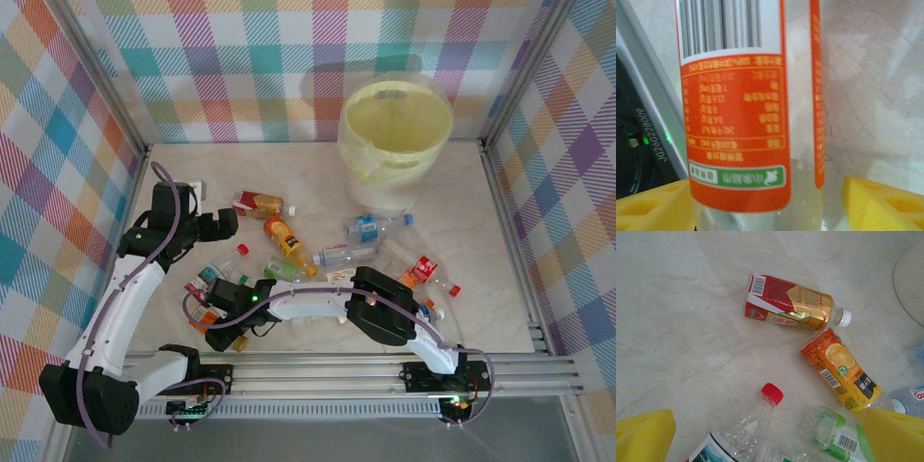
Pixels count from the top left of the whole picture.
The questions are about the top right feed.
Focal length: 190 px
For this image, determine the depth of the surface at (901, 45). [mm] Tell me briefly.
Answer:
90 mm, roughly.
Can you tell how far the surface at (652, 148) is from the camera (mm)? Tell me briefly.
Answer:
Around 143 mm.
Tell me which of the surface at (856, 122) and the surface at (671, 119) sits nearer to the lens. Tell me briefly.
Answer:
The closer one is the surface at (856, 122).
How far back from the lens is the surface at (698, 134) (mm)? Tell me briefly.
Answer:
64 mm or so.
